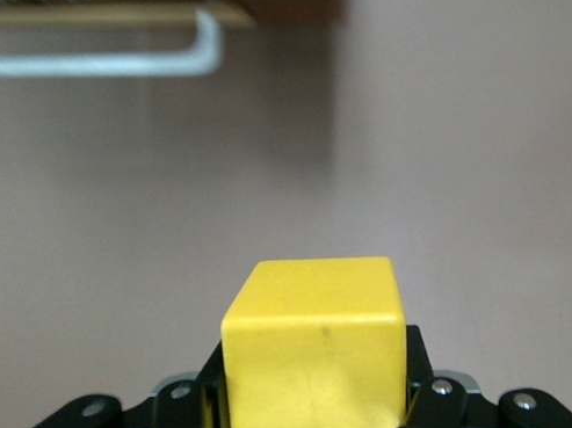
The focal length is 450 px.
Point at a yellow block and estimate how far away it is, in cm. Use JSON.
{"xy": [312, 328], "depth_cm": 11.9}
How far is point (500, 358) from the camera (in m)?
0.424
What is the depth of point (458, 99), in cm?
41.7
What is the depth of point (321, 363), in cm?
11.9
